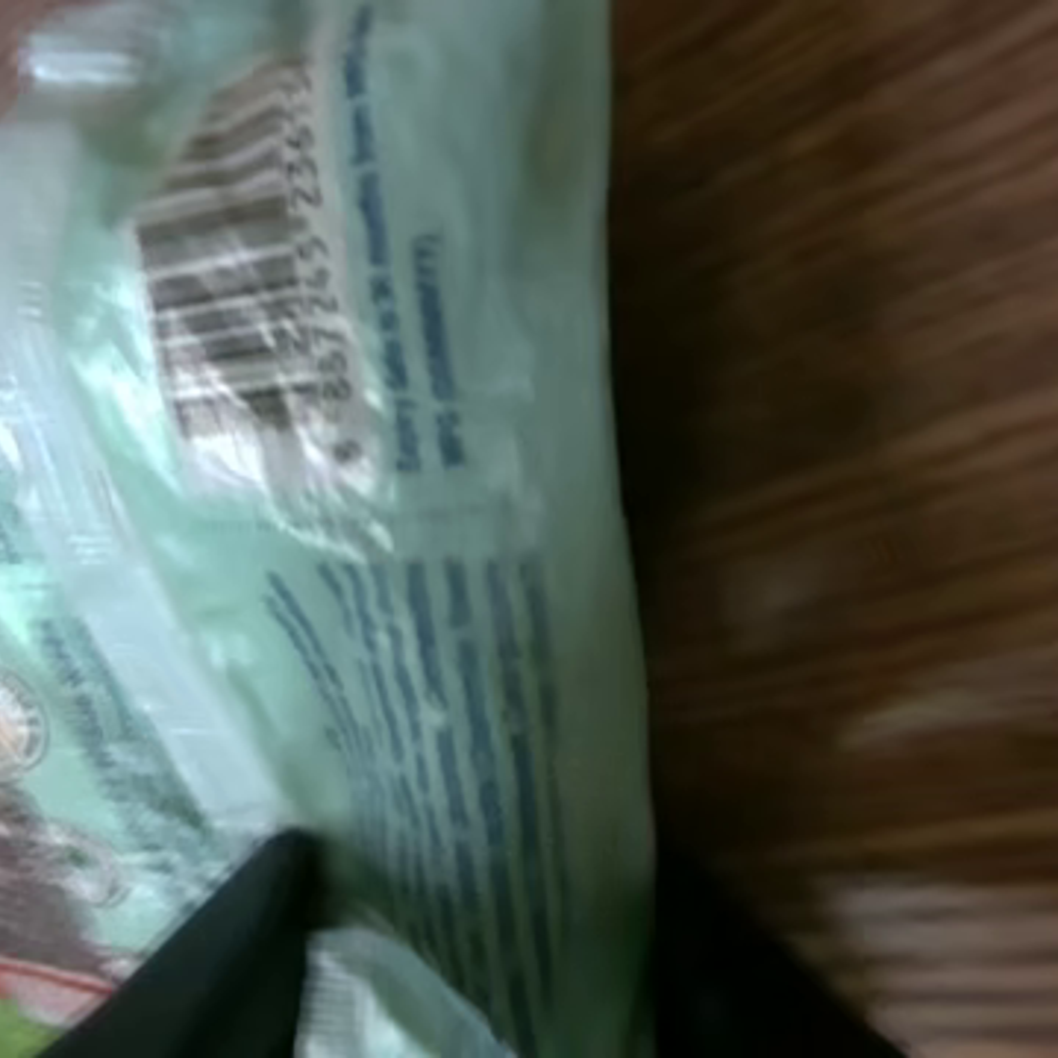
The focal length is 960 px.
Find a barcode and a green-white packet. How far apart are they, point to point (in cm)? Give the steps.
Barcode: pixel (257, 362), depth ≈ 6.6 cm
Green-white packet: pixel (242, 277), depth ≈ 6.5 cm
Difference across the image ≈ 0.6 cm
Depth difference = 6.6 − 6.5 = 0.1 cm
Total distance = √(difference across the image² + depth difference²) = √(0.6² + 0.1²) = 0.6 cm
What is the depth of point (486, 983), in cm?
7.4
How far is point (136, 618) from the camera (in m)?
0.084
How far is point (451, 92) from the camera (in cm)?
5.9
